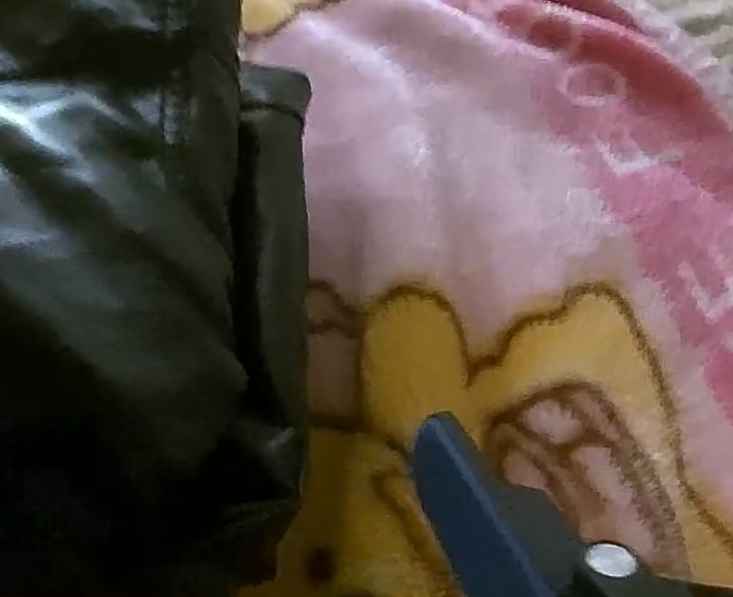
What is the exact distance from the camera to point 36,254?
14.2cm

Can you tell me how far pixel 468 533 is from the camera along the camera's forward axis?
96mm

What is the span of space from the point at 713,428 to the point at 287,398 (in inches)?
6.09

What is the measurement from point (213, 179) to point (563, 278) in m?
0.137

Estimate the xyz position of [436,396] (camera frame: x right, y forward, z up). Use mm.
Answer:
(23, 209, -30)

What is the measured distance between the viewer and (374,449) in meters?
0.198

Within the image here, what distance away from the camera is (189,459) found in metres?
0.127

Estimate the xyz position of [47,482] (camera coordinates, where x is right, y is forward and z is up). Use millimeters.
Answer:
(-64, 124, -40)

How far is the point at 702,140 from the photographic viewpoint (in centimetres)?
29.9

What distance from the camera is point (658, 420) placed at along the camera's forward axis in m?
0.212

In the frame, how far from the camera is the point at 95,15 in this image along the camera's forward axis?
20.8 cm

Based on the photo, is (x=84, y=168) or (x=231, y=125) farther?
(x=231, y=125)

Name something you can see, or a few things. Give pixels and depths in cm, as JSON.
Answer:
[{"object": "garment", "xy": [7, 224], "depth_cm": 14.7}]

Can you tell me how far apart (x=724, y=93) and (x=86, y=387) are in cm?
34.2

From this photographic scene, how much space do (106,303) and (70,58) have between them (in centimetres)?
11.3

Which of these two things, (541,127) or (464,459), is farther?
(541,127)

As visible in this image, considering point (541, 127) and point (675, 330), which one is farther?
point (541, 127)

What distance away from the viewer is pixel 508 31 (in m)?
0.346
